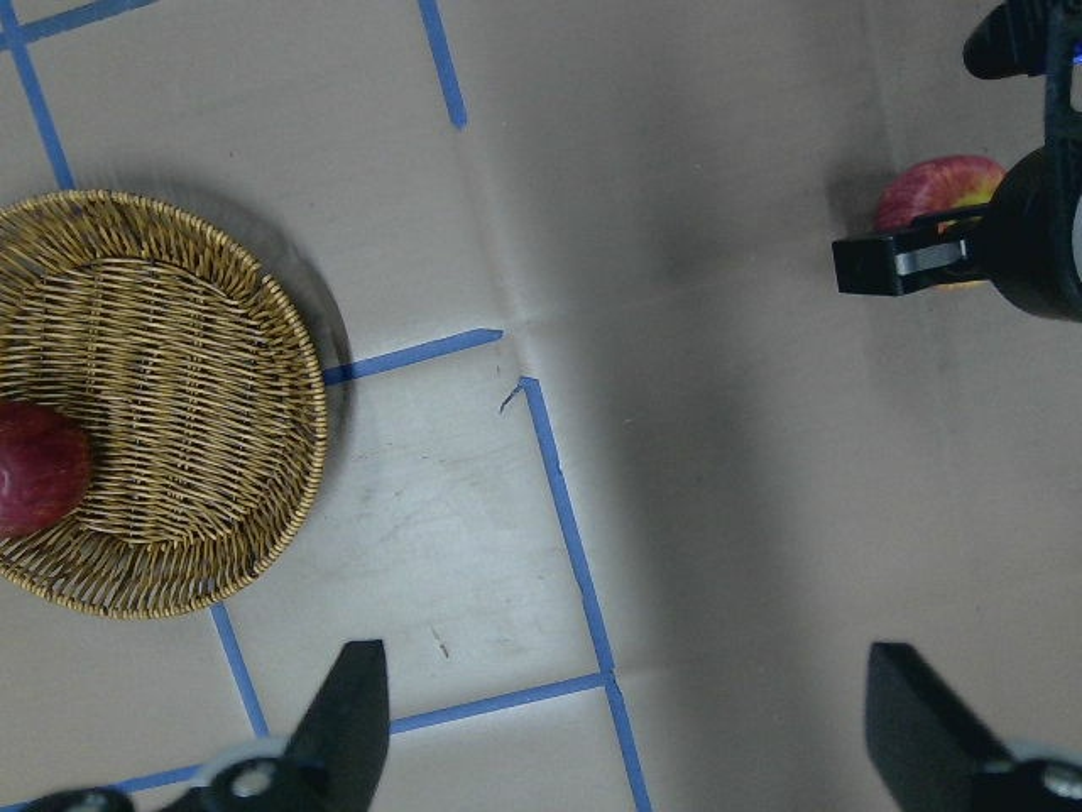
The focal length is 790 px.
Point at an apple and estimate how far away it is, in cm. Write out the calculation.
Position in the image: (43, 444)
Endpoints: (45, 408), (45, 526)
Size in pixels = 526 - 408 = 118 px
Actual size ≈ 6.9 cm
Depth = focal length · actual size / size in pixels = 790 · 6.9 / 118 = 46.2 cm
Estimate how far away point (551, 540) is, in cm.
51.0
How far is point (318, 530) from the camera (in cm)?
51.1
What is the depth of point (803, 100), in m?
0.45
